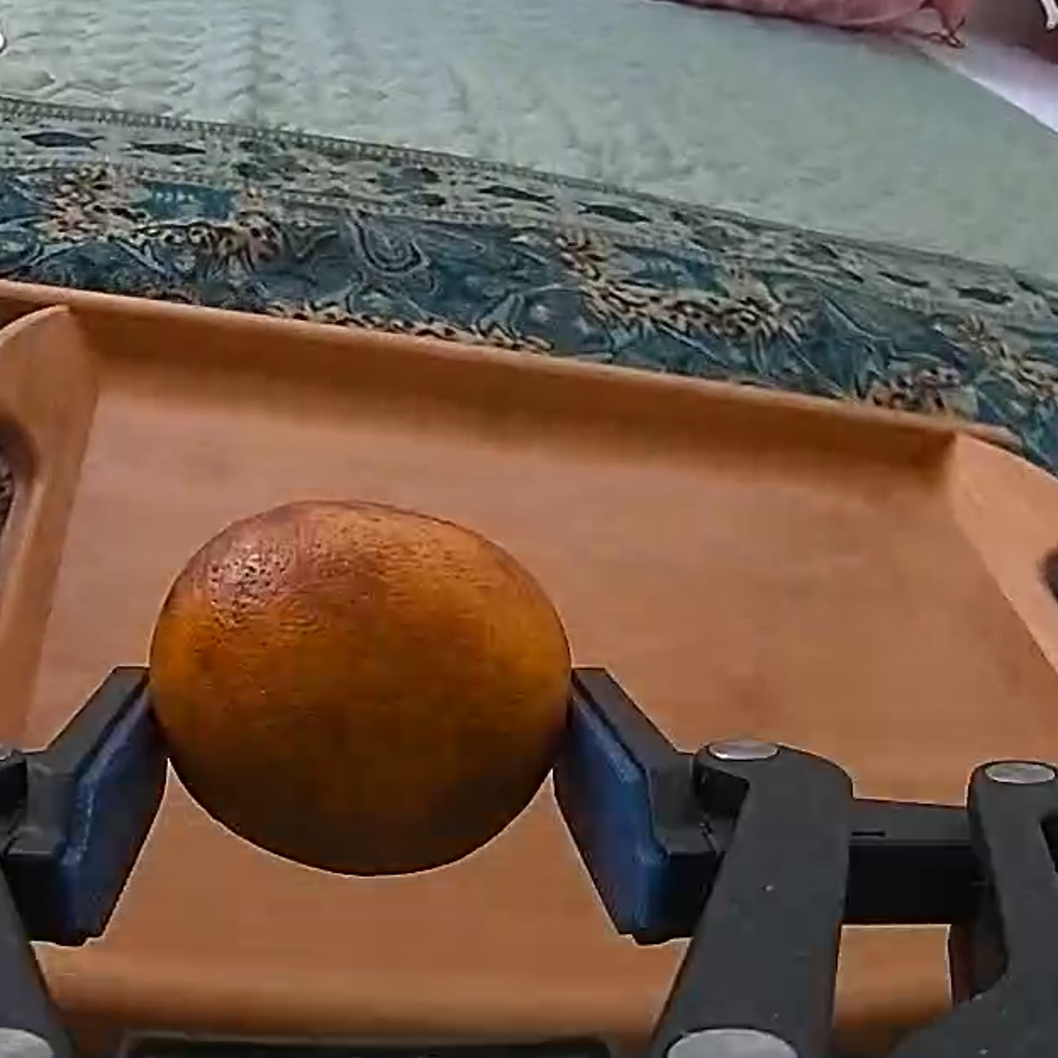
If the large orange seen at (360, 684) were pushed sideways toward the image's nearest edge, would it go right or left? -> left
If the camera swivels sideways, in which direction, right or left, is the wooden tray seen at (821, 577) lost before it is ever centred? -> left
